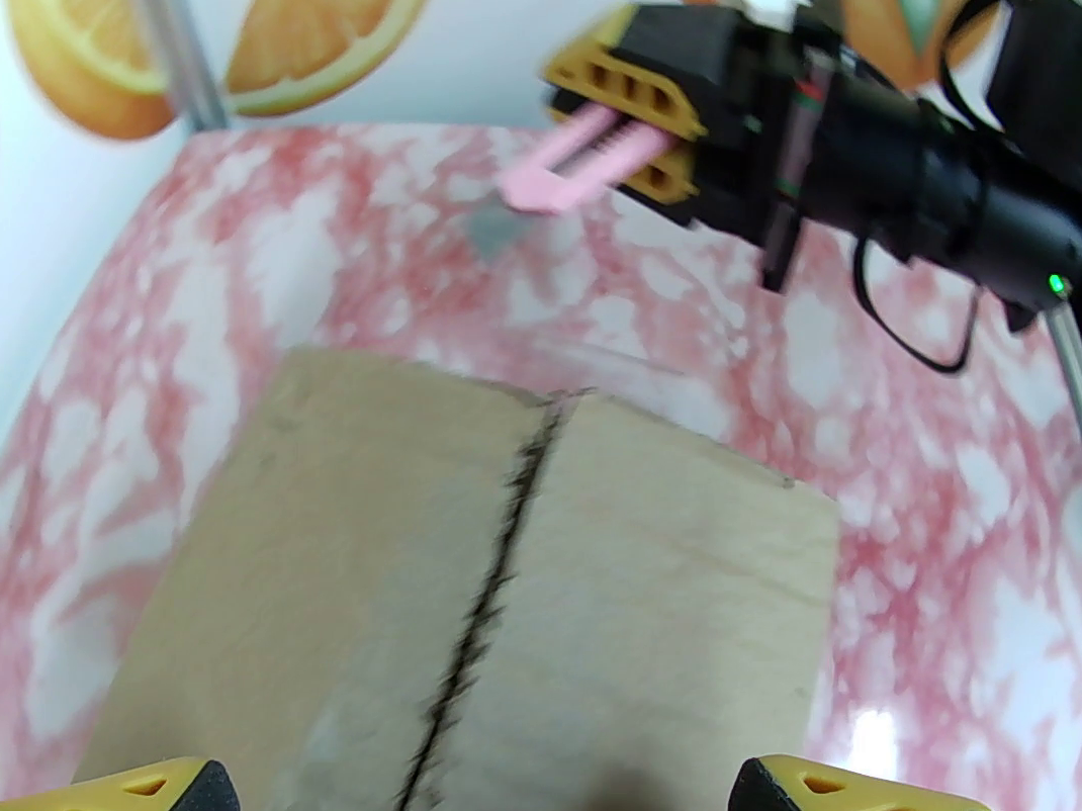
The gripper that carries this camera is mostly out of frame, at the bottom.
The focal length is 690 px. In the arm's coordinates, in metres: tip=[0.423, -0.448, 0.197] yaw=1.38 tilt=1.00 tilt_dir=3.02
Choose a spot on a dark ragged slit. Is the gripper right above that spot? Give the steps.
Dark ragged slit: pixel (477, 631)
Going straight down, the gripper lands at: (453, 784)
Gap right in the picture ≈ 0.004 m
Gap up in the picture ≈ 0.026 m
Picture right, in the arm's axes = (cos(yaw), sin(yaw)) = (cos(1.38), sin(1.38)) = (0.190, 0.982)
Picture up, in the arm's axes = (-sin(yaw), cos(yaw)) = (-0.982, 0.190)
Move = gap right * picture right + gap up * picture up = 0.004 * (0.190, 0.982) + 0.026 * (-0.982, 0.190) = (-0.025, 0.009) m
Goal = tip + move = (0.423, -0.448) + (-0.025, 0.009) = (0.398, -0.439) m
Length of the move = sqrt((-0.025)^2 + 0.009^2) = 0.027 m
Lined up (within 0.02 m)? 0.027 >= 0.02, so no
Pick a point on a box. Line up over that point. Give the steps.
Box: pixel (609, 591)
Going straight down, the gripper lands at: (453, 784)
Gap right in the picture ≈ 0.027 m
Gap up in the picture ≈ 0.033 m
Picture right, in the arm's axes = (cos(yaw), sin(yaw)) = (cos(1.38), sin(1.38)) = (0.190, 0.982)
Picture up, in the arm's axes = (-sin(yaw), cos(yaw)) = (-0.982, 0.190)
Move = gap right * picture right + gap up * picture up = 0.027 * (0.190, 0.982) + 0.033 * (-0.982, 0.190) = (-0.027, 0.033) m
Goal = tip + move = (0.423, -0.448) + (-0.027, 0.033) = (0.396, -0.415) m
Length of the move = sqrt((-0.027)^2 + 0.033^2) = 0.043 m
Lined up before the move (within 0.02 m)? 0.043 >= 0.02, so no
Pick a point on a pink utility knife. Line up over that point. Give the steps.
Pink utility knife: pixel (558, 171)
Going straight down, the gripper lands at: (453, 784)
Gap right in the picture ≈ 0.031 m
Gap up in the picture ≈ 0.162 m
Picture right, in the arm's axes = (cos(yaw), sin(yaw)) = (cos(1.38), sin(1.38)) = (0.190, 0.982)
Picture up, in the arm's axes = (-sin(yaw), cos(yaw)) = (-0.982, 0.190)
Move = gap right * picture right + gap up * picture up = 0.031 * (0.190, 0.982) + 0.162 * (-0.982, 0.190) = (-0.153, 0.061) m
Goal = tip + move = (0.423, -0.448) + (-0.153, 0.061) = (0.270, -0.387) m
Length of the move = sqrt((-0.153)^2 + 0.061^2) = 0.165 m
Lined up before the move (within 0.02 m)? 0.165 >= 0.02, so no
